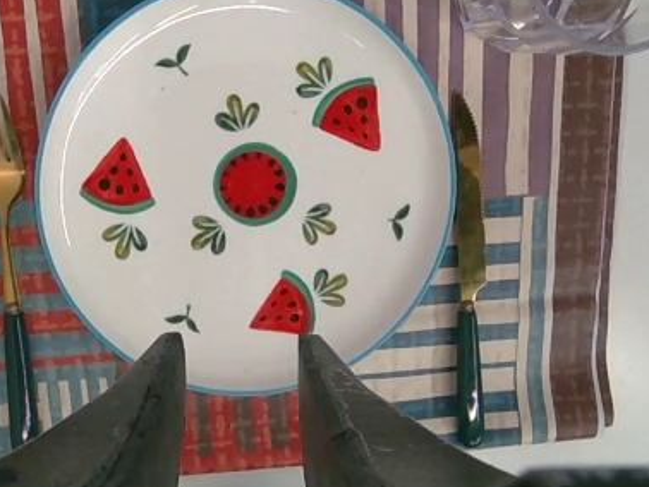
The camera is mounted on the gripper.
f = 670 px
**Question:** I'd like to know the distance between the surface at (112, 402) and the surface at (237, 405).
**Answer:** 27 centimetres

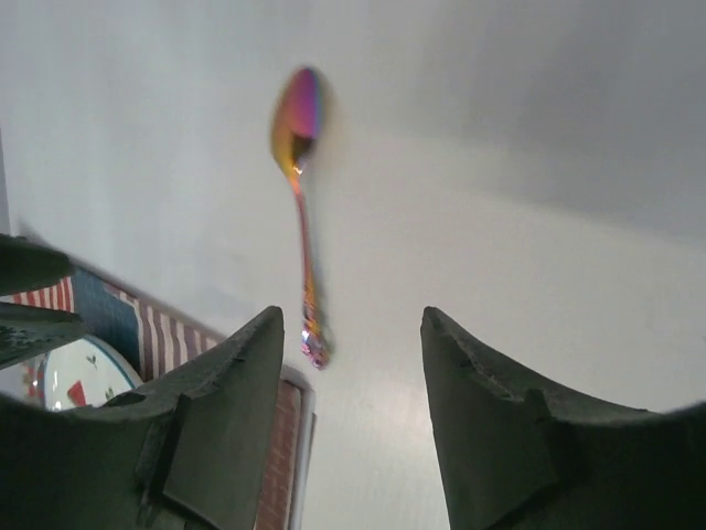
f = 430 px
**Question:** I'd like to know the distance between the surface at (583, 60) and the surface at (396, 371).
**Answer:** 16 centimetres

